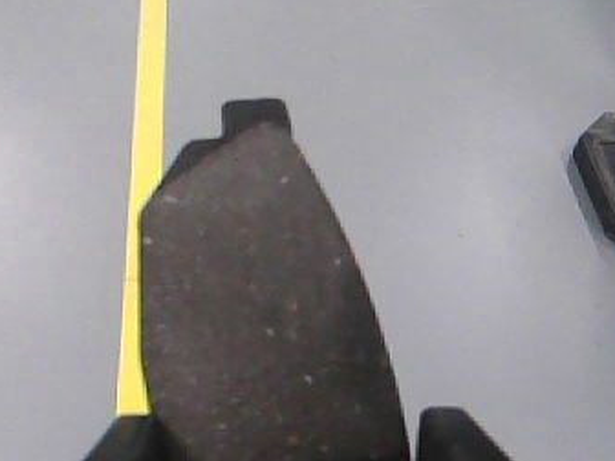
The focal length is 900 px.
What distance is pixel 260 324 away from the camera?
12.1 centimetres

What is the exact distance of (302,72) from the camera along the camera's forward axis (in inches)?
72.13

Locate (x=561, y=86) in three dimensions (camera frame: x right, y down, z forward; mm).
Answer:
(537, -305, 1938)

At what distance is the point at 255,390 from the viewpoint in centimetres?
11.7

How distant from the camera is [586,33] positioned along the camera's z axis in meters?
2.096

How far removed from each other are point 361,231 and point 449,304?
20.0cm

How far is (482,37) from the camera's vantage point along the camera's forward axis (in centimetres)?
202.3

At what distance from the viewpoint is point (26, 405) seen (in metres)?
1.216

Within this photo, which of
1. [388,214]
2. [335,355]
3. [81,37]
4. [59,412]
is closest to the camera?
[335,355]

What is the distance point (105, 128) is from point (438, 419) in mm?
1567

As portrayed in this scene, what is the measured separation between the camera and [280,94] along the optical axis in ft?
5.777

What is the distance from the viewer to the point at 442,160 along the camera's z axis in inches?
67.42

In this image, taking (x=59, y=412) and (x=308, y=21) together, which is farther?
(x=308, y=21)

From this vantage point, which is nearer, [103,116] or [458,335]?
[458,335]

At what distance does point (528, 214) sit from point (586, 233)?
108mm

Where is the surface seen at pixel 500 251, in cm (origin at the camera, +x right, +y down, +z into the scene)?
(33.4, 3.7, 156.8)

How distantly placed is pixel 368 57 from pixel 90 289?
2.757 ft

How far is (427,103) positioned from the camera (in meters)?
1.824

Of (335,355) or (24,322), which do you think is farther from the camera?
(24,322)

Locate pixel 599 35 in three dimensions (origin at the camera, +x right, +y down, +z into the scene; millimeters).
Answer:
(668, -446, 2099)

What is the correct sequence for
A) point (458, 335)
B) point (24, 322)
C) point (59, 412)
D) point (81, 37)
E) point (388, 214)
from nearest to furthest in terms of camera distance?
point (59, 412) → point (24, 322) → point (458, 335) → point (388, 214) → point (81, 37)

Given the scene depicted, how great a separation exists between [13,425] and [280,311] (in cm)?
116.3

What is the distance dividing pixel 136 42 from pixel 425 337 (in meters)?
0.854
